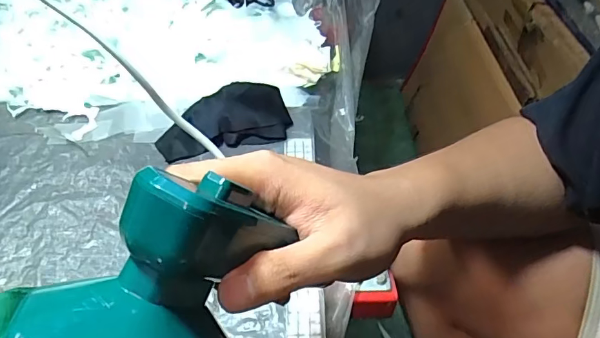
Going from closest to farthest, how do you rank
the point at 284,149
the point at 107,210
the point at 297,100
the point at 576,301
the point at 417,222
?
1. the point at 417,222
2. the point at 576,301
3. the point at 107,210
4. the point at 284,149
5. the point at 297,100

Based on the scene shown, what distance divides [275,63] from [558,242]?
0.416 m

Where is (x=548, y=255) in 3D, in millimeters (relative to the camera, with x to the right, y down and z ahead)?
(209, 72, 382)

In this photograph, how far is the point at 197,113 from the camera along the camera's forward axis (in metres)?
0.534

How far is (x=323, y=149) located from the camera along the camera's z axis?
0.548 m

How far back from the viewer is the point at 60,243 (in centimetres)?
43.5

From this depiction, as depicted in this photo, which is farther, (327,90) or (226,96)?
(327,90)

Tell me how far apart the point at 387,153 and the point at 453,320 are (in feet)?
4.494

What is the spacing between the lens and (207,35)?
0.677 metres

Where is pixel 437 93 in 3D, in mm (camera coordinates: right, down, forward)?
(542, -300, 1798)

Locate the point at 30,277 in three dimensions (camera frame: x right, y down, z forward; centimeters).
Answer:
(-24.4, 9.8, 41.1)

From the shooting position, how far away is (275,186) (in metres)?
0.221

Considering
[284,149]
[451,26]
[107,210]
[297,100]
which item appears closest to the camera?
[107,210]

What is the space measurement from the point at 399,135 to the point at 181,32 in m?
1.258

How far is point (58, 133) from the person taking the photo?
52.8 centimetres

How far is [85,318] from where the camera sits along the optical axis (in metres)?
0.157

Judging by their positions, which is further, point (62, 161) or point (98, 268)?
point (62, 161)

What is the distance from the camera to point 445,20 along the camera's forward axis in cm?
169.4

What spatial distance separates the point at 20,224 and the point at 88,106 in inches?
7.08

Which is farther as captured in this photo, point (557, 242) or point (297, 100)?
point (297, 100)

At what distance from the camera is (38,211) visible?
18.19 inches

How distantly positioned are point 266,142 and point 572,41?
35.86 inches

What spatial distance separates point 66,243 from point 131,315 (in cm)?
31.5
